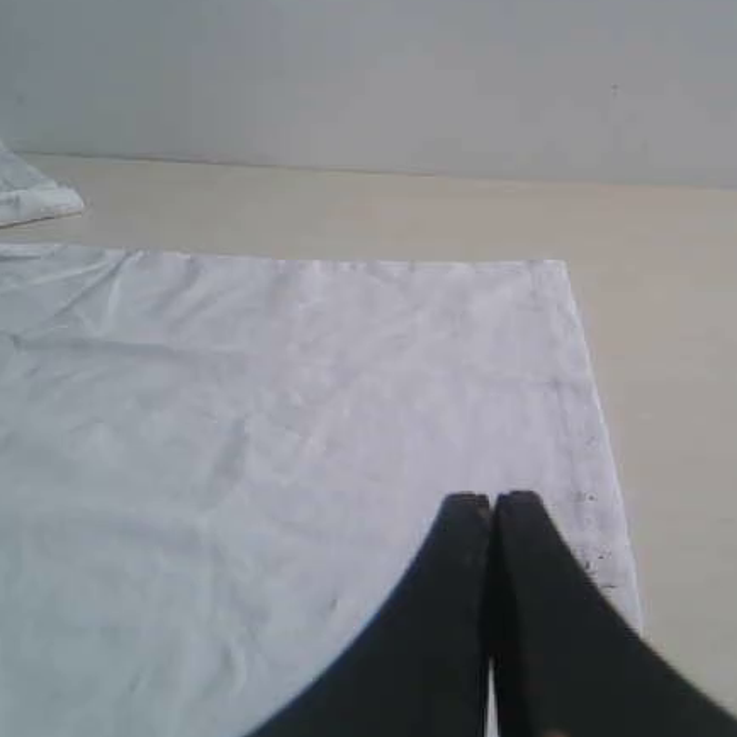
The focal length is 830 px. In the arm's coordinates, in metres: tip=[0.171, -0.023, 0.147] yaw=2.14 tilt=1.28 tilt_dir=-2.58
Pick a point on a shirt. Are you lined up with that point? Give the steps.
Shirt: at (250, 442)
Spot straight below the gripper: below the image
Gap right in the image: about -0.104 m
Gap up in the image: about 0.208 m
Image right, in the arm's axes = (cos(yaw), sin(yaw)) = (cos(2.14), sin(2.14)) = (-0.539, 0.842)
Image up, in the arm's axes = (-sin(yaw), cos(yaw)) = (-0.842, -0.539)
Move = gap right * image right + gap up * image up = -0.104 * (-0.539, 0.842) + 0.208 * (-0.842, -0.539) = (-0.119, -0.200) m
Target = tip + move = (0.171, -0.023) + (-0.119, -0.200) = (0.052, -0.223) m
Length of the move = sqrt((-0.119)^2 + (-0.200)^2) = 0.233 m
Lined up (within 0.02 m)? 0.233 >= 0.02, so no
